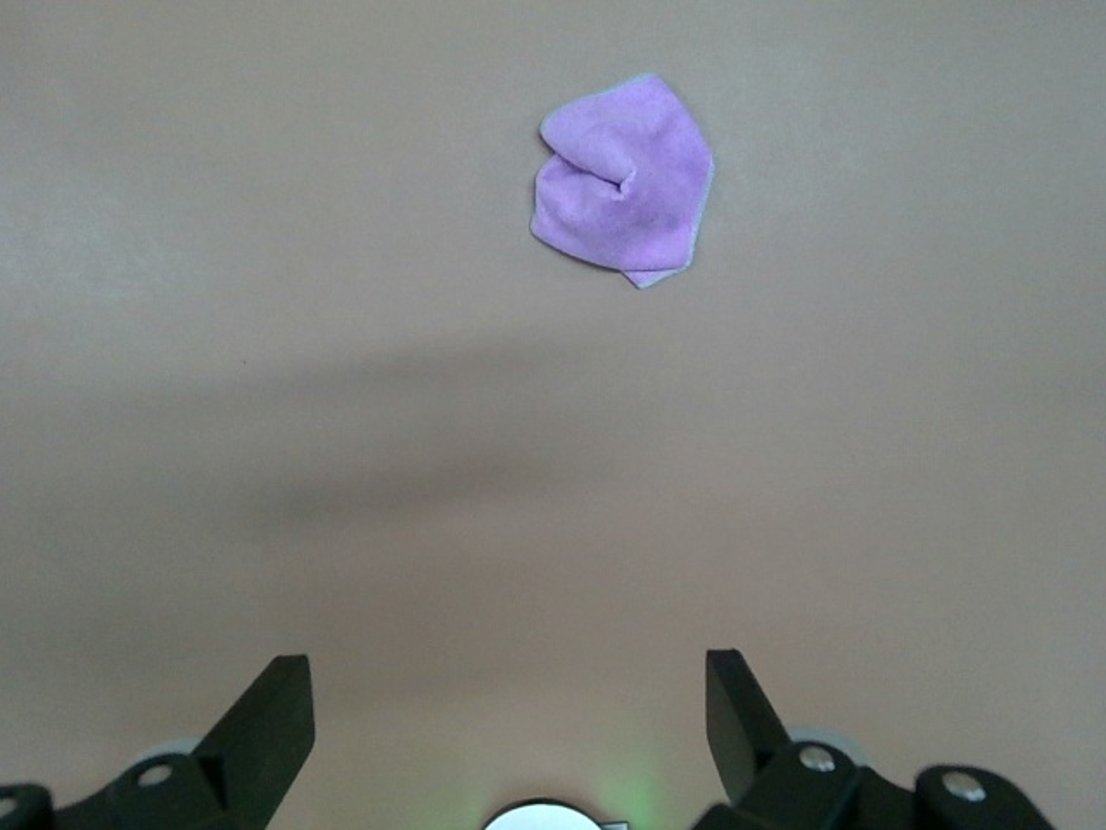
1. Determine whether the purple towel at pixel (624, 182) is wider than 30 centimetres.
no
